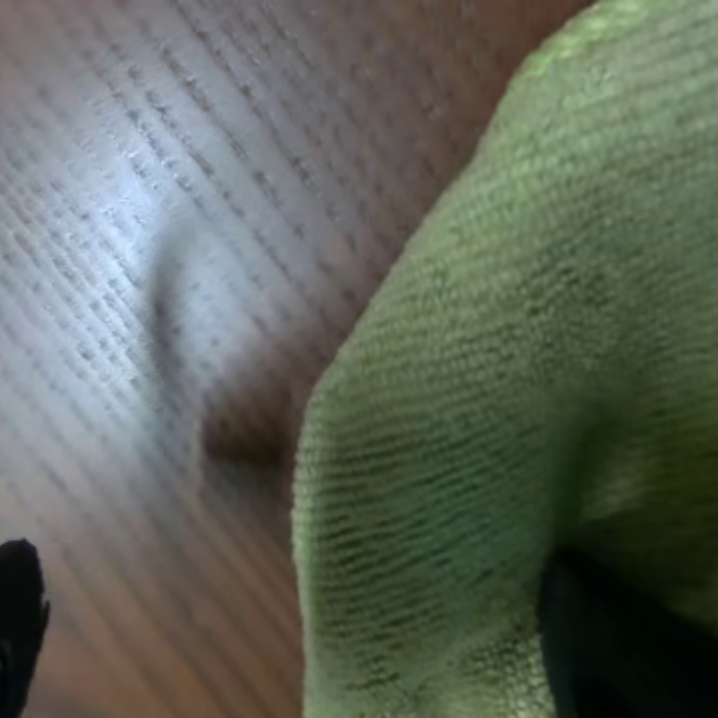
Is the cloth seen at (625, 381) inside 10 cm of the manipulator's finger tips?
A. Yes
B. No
A

